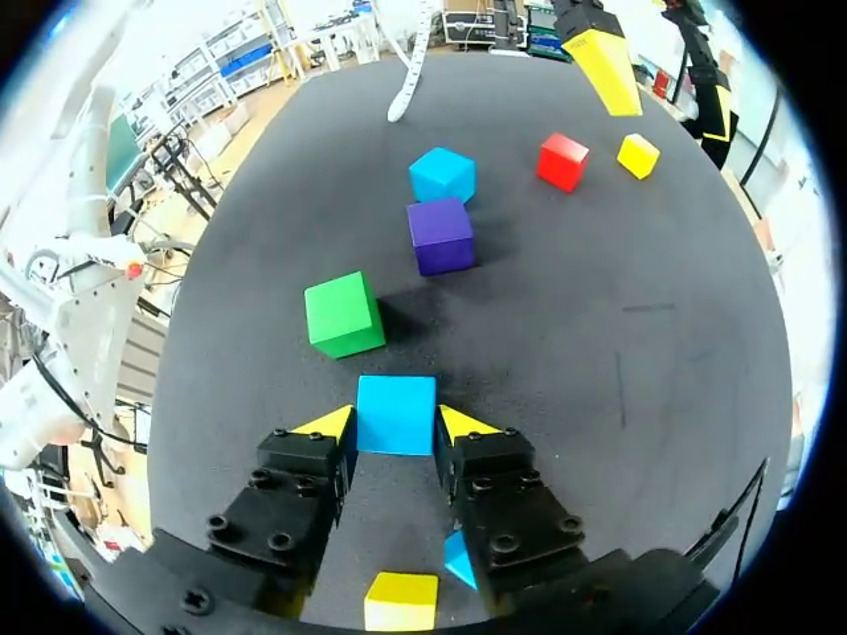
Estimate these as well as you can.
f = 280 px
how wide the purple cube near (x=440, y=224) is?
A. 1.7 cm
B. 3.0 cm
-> B.
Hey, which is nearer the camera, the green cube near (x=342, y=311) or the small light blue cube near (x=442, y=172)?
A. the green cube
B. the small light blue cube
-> A.
